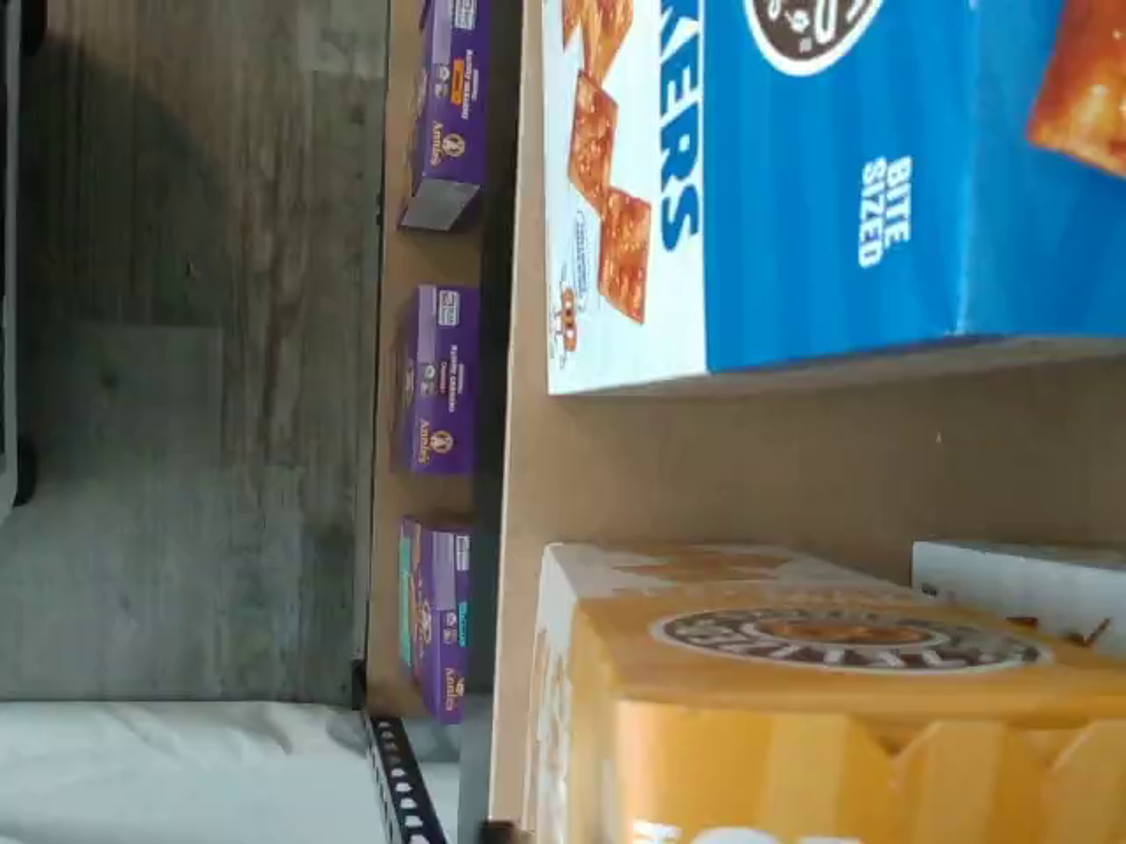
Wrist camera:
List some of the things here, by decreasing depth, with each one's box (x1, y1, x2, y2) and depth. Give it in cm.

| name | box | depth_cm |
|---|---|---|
| purple snack box | [399, 0, 489, 230] | 77.4 |
| purple snack box | [413, 524, 470, 724] | 77.3 |
| purple snack box | [392, 285, 479, 475] | 77.0 |
| white box | [911, 542, 1126, 658] | 27.7 |
| blue cracker box | [542, 0, 1126, 394] | 18.5 |

